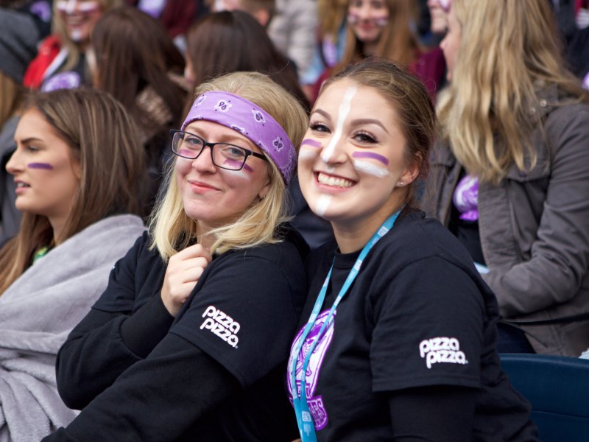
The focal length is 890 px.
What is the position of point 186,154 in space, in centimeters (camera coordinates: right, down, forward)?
(-29, -18, 243)

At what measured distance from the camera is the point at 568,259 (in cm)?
317

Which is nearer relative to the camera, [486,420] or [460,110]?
[486,420]

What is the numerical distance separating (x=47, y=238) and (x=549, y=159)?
196cm

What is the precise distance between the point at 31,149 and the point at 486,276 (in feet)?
5.79

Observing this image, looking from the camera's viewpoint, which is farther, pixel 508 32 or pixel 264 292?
pixel 508 32

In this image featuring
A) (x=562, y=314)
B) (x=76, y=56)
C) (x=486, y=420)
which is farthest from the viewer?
(x=76, y=56)

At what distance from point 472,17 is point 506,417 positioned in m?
1.95

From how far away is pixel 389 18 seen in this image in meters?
5.38

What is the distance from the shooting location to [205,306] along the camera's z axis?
213cm

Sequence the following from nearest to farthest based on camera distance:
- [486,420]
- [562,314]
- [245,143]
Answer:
[486,420] < [245,143] < [562,314]

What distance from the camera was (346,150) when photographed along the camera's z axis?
6.90 feet

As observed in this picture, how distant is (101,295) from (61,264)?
0.60 m

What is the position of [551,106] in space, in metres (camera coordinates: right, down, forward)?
(0.95, -0.42, 3.31)

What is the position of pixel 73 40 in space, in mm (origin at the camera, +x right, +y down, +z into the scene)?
(-1491, -1222, 6015)

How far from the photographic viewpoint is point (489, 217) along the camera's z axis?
3.33 meters

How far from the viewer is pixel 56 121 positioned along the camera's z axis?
333cm

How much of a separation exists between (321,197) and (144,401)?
2.09 ft

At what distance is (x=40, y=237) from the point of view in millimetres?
3525

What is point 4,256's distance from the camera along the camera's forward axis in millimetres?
3593

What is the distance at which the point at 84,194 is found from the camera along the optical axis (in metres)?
3.27

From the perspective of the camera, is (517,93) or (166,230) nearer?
(166,230)

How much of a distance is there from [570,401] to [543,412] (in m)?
0.09
